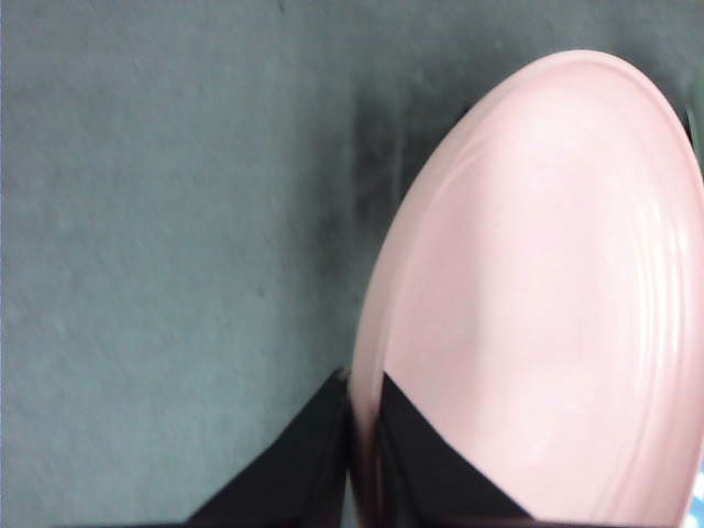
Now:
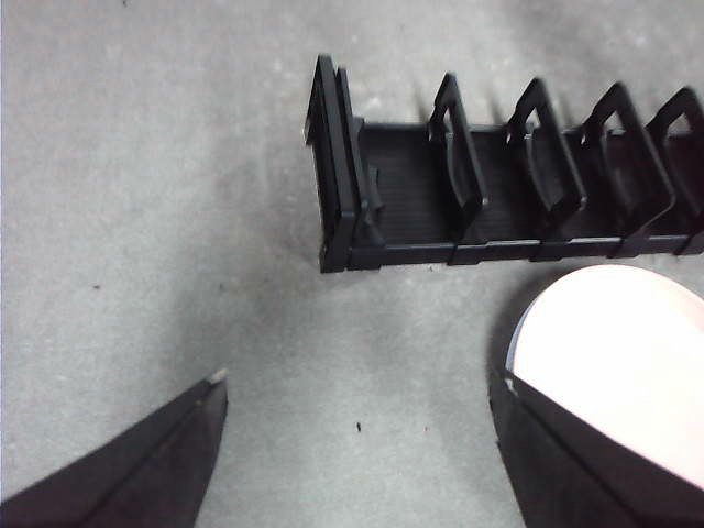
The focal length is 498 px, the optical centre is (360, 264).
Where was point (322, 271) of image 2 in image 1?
hidden
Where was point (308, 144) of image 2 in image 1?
hidden
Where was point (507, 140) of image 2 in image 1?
hidden
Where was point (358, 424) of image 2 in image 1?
hidden
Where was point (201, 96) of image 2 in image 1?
[348, 113]
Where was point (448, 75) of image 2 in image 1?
hidden
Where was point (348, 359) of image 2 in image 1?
hidden
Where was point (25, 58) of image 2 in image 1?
[198, 71]
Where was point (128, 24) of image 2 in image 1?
[285, 33]
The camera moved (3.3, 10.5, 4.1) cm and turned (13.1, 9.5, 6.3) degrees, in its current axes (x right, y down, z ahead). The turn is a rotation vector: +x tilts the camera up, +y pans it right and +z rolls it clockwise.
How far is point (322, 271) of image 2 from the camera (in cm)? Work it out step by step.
In image 1: hidden, so can't triangulate
Depth ≈ 33.9 cm
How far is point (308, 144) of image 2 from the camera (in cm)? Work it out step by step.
In image 1: hidden, so can't triangulate
Depth ≈ 38.3 cm
